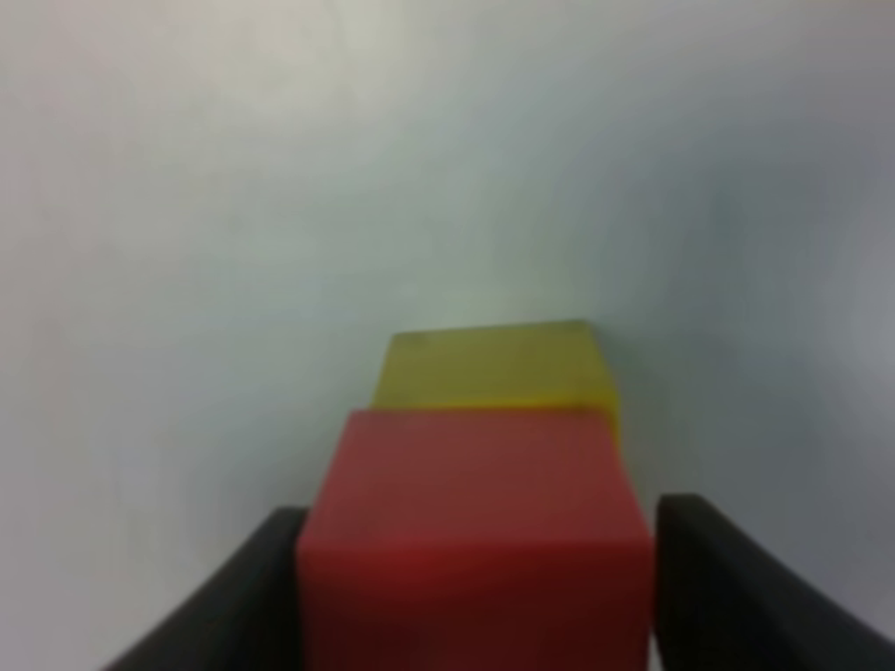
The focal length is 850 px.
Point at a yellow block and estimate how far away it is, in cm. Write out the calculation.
Location: (529, 364)
Edges: (388, 355), (609, 376)
Size in pixels = √((609 - 388)² + (376 - 355)²) = 222 px
True size ≈ 4.3 cm
Distance from the camera = focal length × true size / size in pixels = 850 × 4.3 / 222 = 16.5 cm
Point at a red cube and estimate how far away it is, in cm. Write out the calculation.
Location: (473, 538)
Edges: (299, 540), (650, 540)
Size in pixels = 650 - 299 = 351 px
True size ≈ 4.4 cm
Distance from the camera = focal length × true size / size in pixels = 850 × 4.4 / 351 = 10.7 cm
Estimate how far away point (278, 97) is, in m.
0.16
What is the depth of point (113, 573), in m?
0.18
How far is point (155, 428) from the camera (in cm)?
17.6
